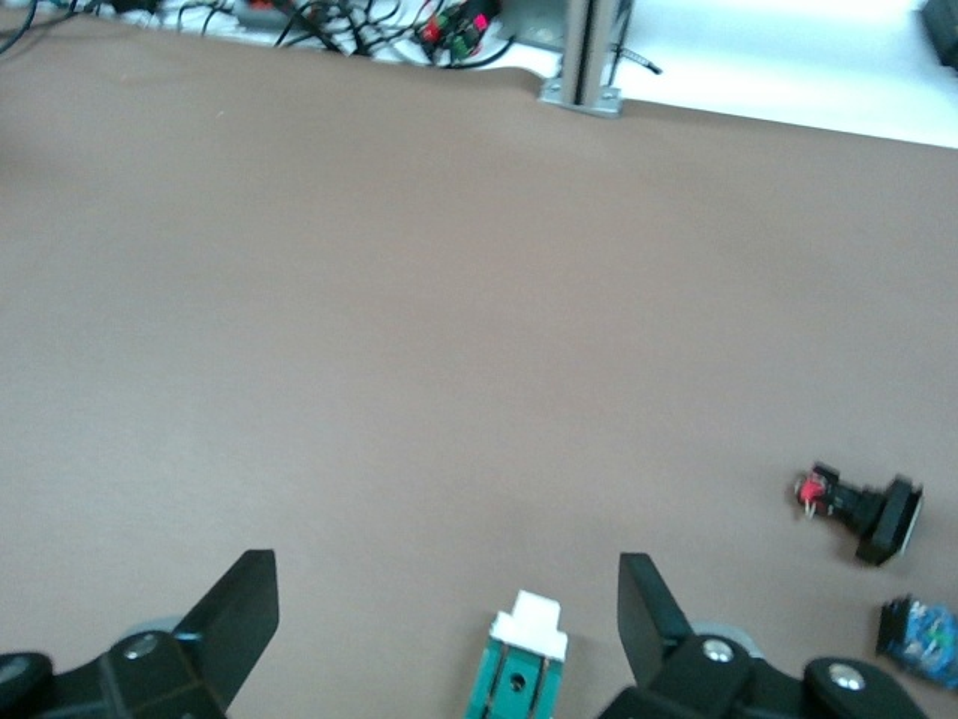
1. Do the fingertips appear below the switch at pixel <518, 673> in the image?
No.
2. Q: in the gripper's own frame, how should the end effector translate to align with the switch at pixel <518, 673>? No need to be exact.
Centering the claw on the switch at pixel <518, 673> means moving it 3 cm to the right and 11 cm down.
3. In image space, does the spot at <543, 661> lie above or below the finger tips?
In the picture, the spot at <543, 661> is below the finger tips.
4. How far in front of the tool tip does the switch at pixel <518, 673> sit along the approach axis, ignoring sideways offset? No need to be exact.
Looking down the gripper's axis, the fingertips are behind the switch at pixel <518, 673> by 12 cm.
